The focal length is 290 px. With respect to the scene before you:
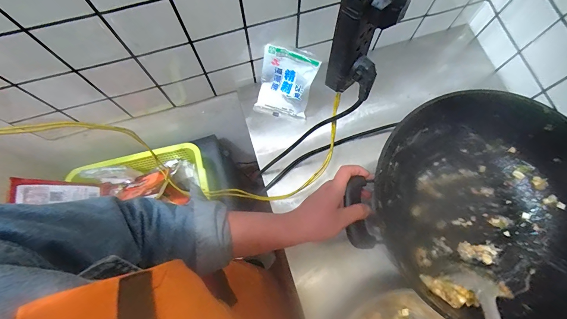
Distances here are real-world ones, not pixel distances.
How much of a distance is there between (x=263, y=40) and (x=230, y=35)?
4.60 inches

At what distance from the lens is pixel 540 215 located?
1.626ft

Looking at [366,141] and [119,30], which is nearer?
[119,30]

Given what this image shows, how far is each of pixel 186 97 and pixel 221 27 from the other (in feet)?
0.782

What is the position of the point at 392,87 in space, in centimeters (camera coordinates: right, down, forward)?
(31.7, -20.8, 84.3)

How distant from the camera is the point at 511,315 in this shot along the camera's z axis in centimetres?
42.4

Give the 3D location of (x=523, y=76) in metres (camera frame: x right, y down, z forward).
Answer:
(0.521, -0.180, 0.631)

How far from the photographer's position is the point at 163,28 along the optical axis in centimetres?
47.1

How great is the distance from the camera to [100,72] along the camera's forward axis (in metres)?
0.506

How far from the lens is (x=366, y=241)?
39.7cm

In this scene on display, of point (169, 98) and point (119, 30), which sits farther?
point (169, 98)

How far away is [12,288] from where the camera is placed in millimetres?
158

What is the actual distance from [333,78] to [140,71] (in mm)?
372

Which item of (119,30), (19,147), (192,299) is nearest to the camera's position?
(192,299)

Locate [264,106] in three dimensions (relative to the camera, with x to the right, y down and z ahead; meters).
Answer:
(-0.044, -0.120, 0.660)

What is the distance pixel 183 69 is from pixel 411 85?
0.612 meters

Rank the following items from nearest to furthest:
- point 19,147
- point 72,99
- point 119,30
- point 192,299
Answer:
point 192,299
point 119,30
point 72,99
point 19,147

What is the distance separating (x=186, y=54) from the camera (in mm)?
546

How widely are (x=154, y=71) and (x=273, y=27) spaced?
0.256m

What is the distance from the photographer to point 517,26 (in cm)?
61.0

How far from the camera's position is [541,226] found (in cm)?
49.1

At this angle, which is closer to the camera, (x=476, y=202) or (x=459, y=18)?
(x=476, y=202)

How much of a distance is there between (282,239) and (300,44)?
1.381ft
